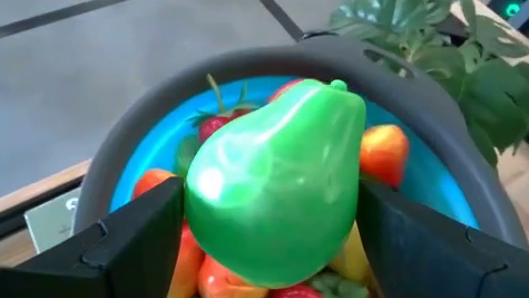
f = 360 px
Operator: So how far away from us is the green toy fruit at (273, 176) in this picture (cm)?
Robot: 8.6
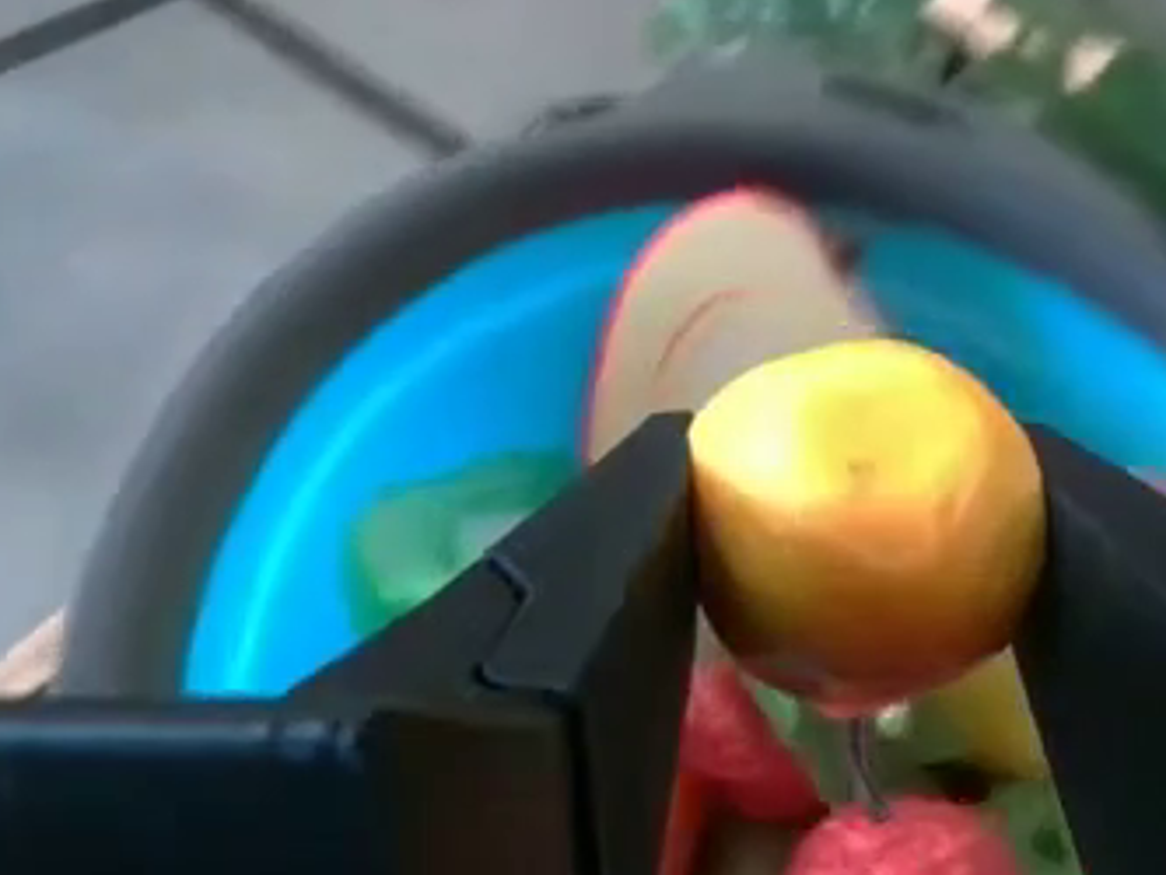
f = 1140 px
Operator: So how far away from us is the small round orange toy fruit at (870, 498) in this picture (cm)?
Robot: 8.5
